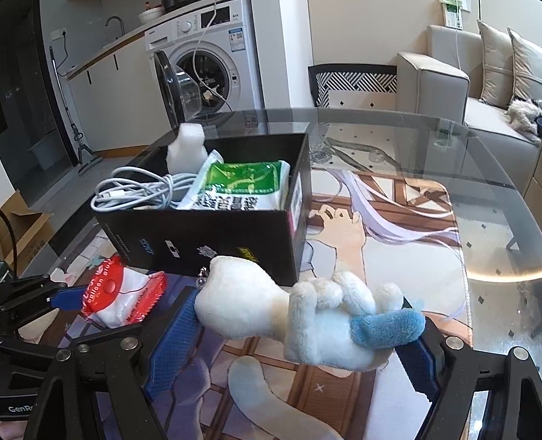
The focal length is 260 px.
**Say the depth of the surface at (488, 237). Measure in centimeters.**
18.8 cm

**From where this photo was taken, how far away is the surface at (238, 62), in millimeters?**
993 mm

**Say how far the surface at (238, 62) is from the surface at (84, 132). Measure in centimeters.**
173.0 cm

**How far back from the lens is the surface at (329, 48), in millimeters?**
1281 mm

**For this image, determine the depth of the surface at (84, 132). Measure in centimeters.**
177.3 cm

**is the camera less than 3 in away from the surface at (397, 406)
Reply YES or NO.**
NO

